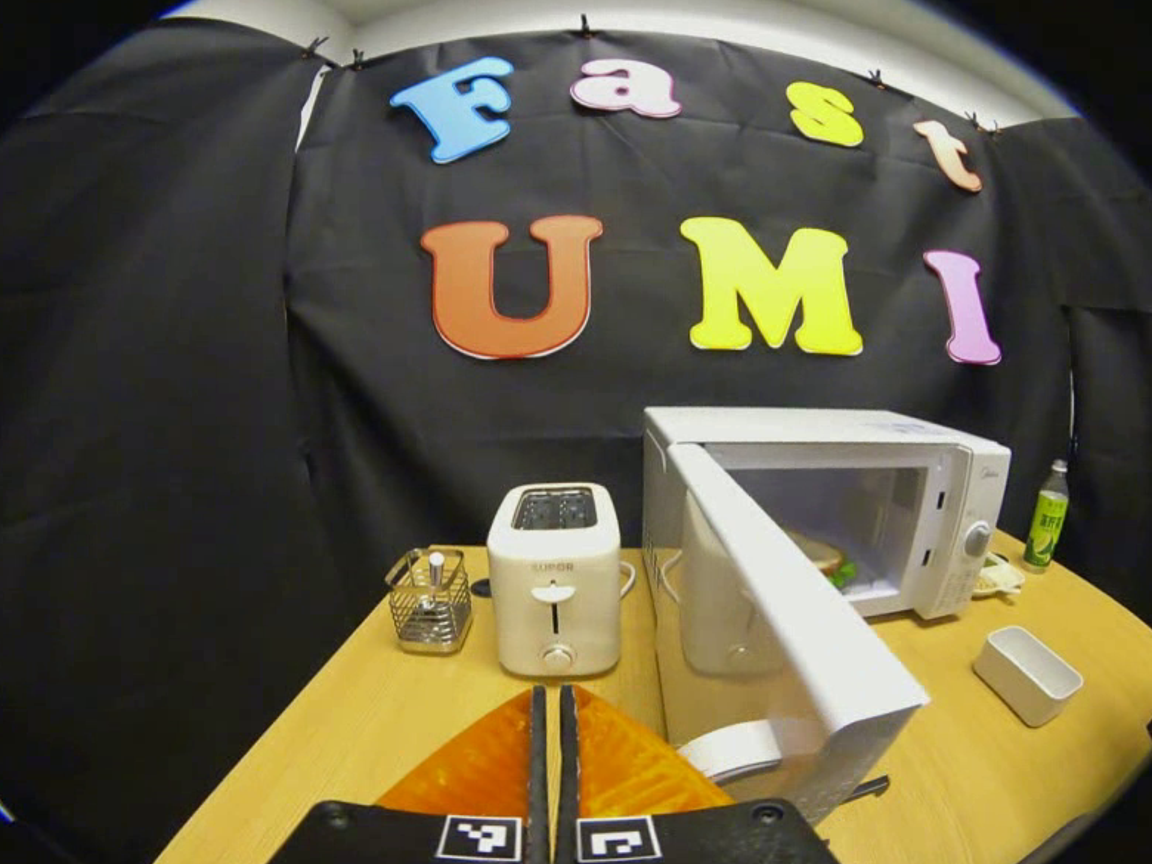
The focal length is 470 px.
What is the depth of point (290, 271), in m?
0.639
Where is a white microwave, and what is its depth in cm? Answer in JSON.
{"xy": [861, 489], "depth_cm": 53.6}
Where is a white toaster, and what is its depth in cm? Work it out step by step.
Location: (553, 541)
Opposite edges: (490, 582), (619, 577)
Apparent size = sqrt((619 - 490)^2 + (582 - 577)^2) = 129 px
Physical size ≈ 10.8 cm
Depth = focal length * physical size / apparent size = 470 * 10.8 / 129 = 39.3 cm
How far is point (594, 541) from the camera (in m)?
0.390
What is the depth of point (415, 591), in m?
0.429
